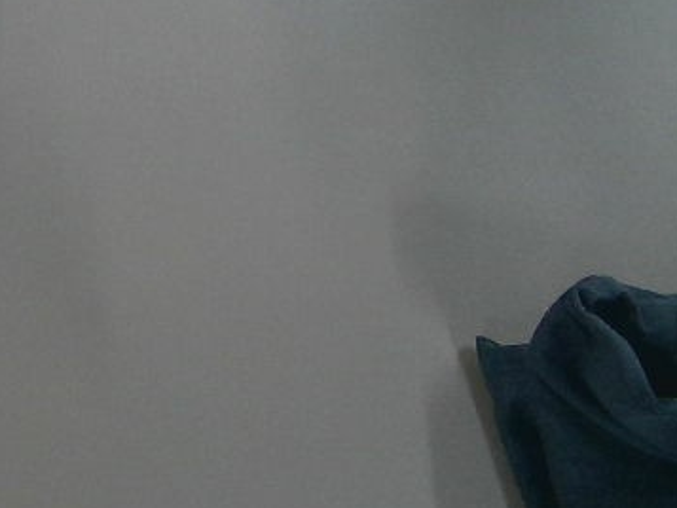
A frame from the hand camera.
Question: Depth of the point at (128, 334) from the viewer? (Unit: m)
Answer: 0.279m

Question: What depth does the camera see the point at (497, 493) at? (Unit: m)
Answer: 0.302m

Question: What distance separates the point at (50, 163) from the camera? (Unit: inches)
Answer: 11.1in

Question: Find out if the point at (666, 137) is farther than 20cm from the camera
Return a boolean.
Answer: true

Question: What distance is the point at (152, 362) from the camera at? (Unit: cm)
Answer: 28.0cm

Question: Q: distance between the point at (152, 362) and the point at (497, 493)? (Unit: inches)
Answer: 4.8in

